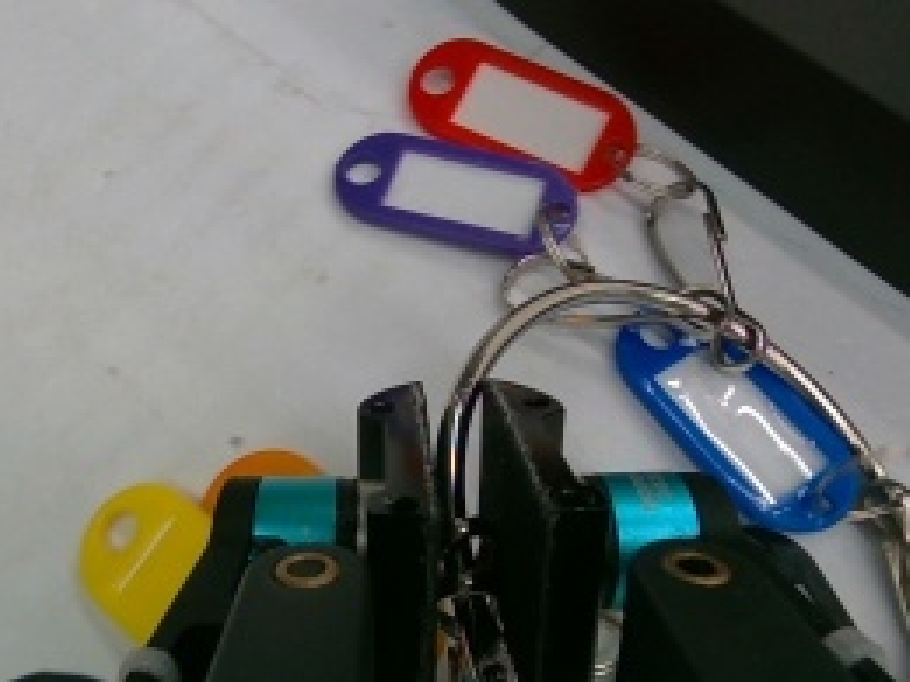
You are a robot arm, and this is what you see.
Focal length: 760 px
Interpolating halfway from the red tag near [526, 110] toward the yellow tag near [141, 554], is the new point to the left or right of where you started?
left

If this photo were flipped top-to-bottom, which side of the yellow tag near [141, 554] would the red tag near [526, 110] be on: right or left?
right

